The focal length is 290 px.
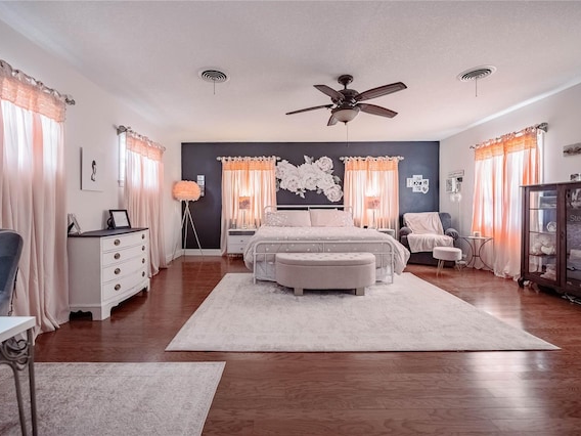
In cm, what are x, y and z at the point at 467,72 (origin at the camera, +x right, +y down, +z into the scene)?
(185, -152, 310)

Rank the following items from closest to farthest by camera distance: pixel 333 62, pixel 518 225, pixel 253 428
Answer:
pixel 253 428 < pixel 333 62 < pixel 518 225

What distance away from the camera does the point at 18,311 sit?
2158mm

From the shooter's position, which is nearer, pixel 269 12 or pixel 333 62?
pixel 269 12

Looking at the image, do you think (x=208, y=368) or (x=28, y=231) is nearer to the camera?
(x=208, y=368)

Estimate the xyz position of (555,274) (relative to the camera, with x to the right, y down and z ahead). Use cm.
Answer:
(312, 67, 354)

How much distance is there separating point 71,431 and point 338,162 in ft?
19.2

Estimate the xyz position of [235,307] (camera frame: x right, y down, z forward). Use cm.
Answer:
(-59, 96, 306)

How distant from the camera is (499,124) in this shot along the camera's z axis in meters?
4.79

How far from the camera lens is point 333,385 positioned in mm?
1776

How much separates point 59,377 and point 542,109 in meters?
5.86

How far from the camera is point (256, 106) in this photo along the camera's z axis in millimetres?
4037

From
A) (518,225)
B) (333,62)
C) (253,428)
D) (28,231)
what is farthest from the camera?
(518,225)

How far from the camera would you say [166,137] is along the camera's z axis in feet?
18.0

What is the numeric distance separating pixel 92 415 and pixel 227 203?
4.96m

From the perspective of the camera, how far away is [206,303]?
10.5 ft

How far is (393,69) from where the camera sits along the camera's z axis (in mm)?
3002

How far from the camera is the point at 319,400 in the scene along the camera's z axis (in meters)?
1.63

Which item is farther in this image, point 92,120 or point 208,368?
point 92,120

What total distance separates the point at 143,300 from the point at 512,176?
5.44 m

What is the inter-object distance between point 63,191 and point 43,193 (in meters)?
0.26

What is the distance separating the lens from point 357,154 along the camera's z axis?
635 cm

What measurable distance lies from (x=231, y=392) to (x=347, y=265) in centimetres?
206
